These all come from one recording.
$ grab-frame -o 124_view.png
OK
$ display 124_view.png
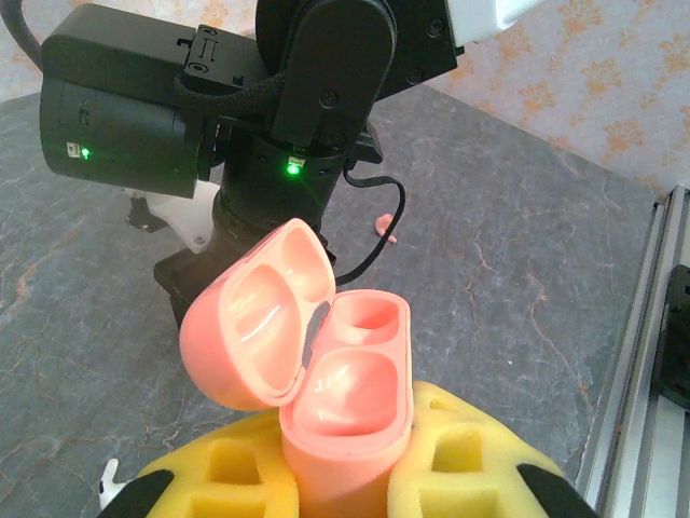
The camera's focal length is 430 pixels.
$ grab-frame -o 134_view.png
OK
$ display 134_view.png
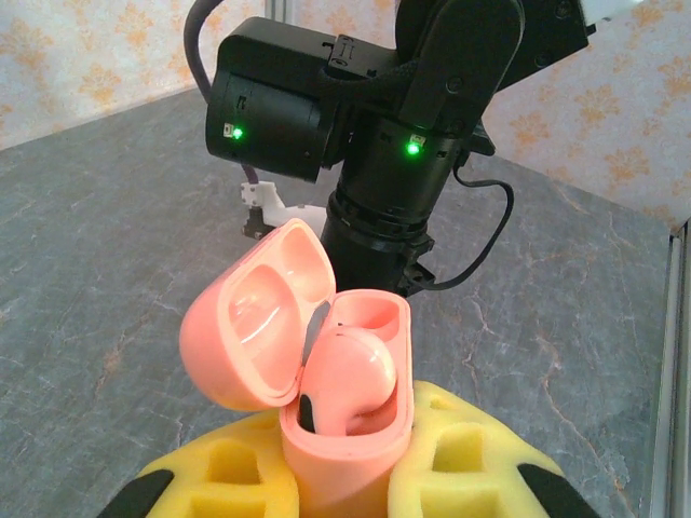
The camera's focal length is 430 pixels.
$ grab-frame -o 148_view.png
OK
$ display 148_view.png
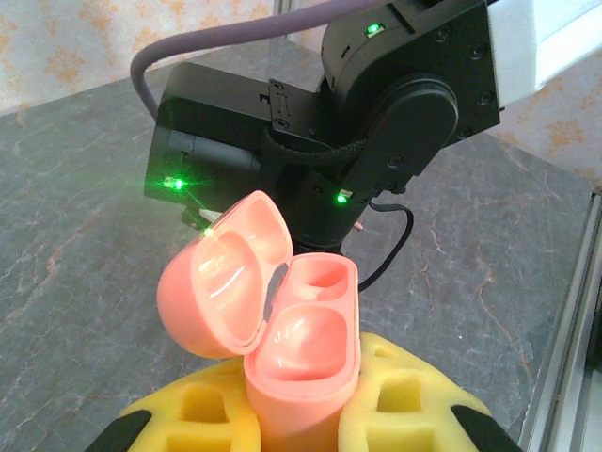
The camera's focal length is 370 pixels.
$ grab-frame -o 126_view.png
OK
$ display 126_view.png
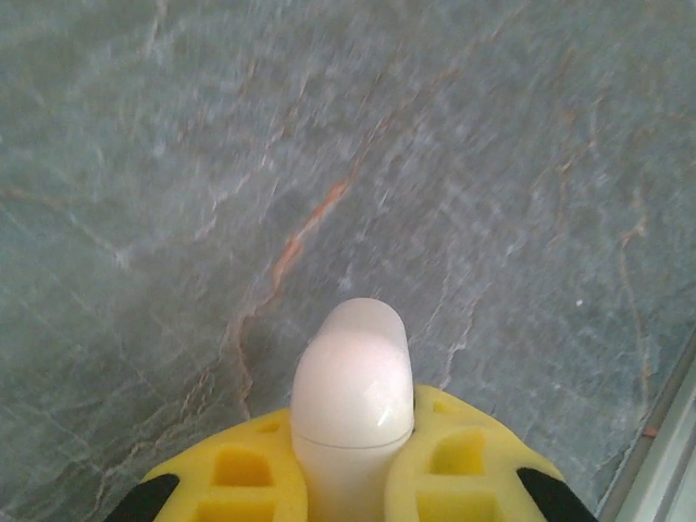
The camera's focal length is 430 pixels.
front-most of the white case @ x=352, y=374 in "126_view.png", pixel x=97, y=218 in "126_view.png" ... white case @ x=352, y=374 in "126_view.png"
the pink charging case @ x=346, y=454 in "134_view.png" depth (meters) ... 0.059
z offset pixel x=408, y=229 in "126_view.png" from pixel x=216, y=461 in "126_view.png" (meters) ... 0.122
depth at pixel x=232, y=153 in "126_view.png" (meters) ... 0.158
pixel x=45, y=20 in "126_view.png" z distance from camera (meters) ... 0.138
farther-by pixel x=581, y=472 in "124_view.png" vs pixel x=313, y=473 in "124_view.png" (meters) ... 0.248
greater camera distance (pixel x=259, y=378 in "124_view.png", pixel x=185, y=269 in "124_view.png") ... pixel x=185, y=269 in "124_view.png"
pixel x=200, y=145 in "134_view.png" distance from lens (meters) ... 0.556
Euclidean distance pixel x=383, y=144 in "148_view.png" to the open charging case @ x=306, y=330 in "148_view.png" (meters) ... 0.100
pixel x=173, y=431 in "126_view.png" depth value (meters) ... 0.127
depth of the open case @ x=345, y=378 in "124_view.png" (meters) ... 0.078
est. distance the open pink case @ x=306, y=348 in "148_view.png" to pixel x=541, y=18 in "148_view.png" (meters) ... 0.149
